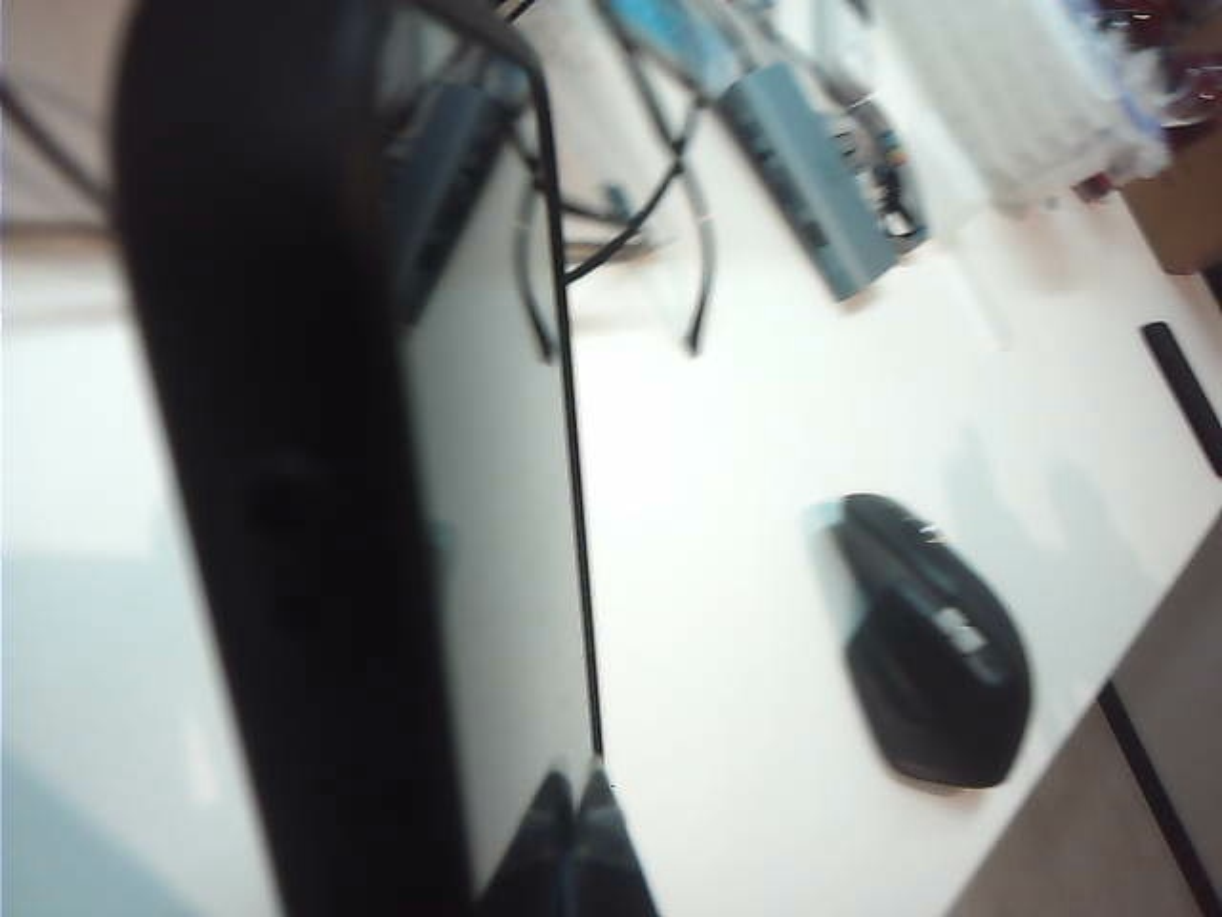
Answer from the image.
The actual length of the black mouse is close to 0.100 m.
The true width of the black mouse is 0.064 m.
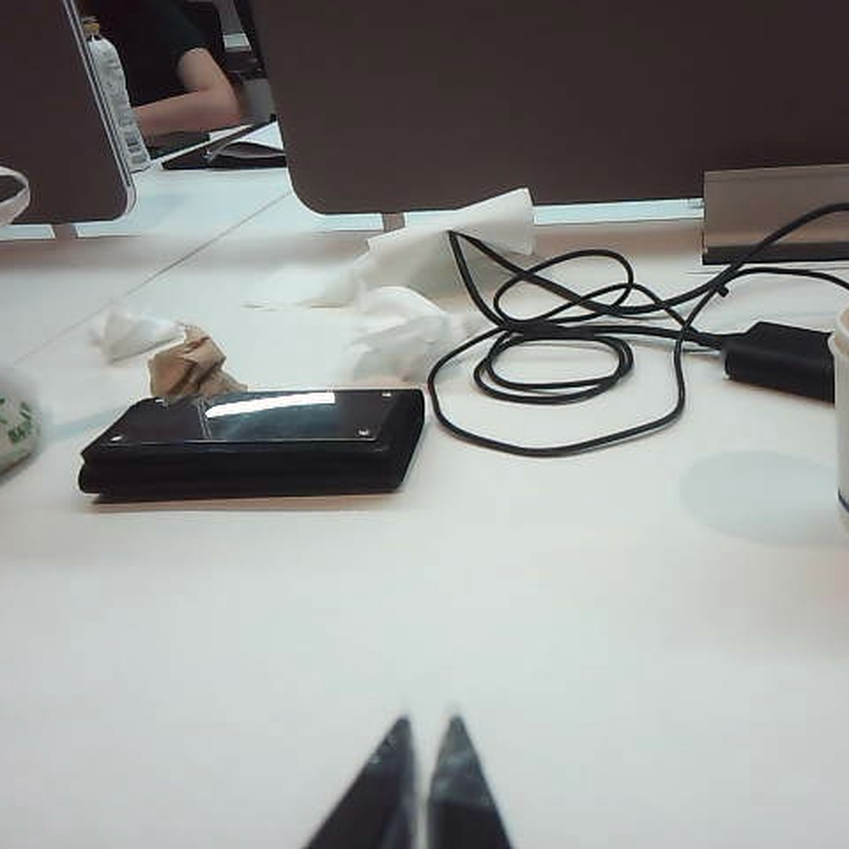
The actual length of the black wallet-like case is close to 0.182 m.
